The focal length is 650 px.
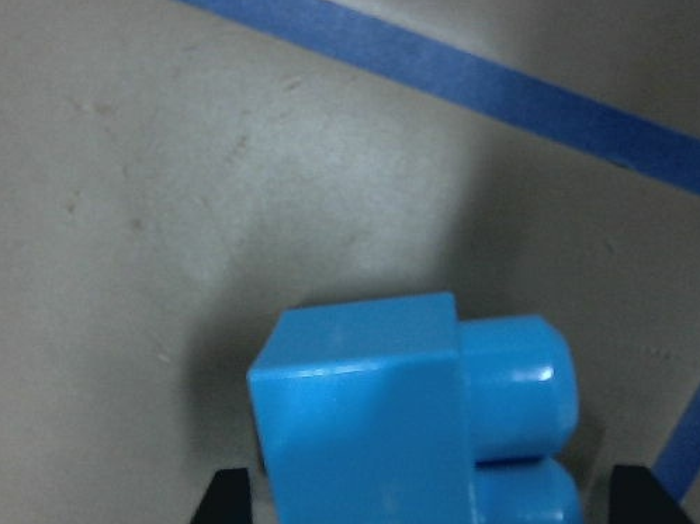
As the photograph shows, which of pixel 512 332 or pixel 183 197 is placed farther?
pixel 183 197

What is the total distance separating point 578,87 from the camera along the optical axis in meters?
0.128

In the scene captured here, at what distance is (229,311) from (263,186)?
3.1 cm

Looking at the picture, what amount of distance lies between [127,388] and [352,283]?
0.203 feet

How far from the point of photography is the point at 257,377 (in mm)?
114

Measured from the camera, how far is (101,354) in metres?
0.159

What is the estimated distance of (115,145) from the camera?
142mm

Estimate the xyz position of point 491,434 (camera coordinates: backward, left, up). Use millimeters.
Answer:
(-121, -26, -32)

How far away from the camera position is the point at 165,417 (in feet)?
0.536

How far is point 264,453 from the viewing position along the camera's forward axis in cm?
11.7

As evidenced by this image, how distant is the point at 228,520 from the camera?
13.5cm

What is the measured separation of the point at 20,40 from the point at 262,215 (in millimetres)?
61

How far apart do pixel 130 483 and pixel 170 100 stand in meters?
0.098

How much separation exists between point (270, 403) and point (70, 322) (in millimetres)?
68

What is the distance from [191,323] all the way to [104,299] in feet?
0.068

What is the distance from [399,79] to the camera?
131 millimetres

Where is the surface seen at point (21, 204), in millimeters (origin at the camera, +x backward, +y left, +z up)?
(-149, 73, 13)

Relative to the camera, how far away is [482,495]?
0.411 feet

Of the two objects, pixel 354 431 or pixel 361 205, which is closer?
pixel 354 431

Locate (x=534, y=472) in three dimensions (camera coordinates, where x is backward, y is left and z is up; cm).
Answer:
(-12.7, -3.6, -4.1)
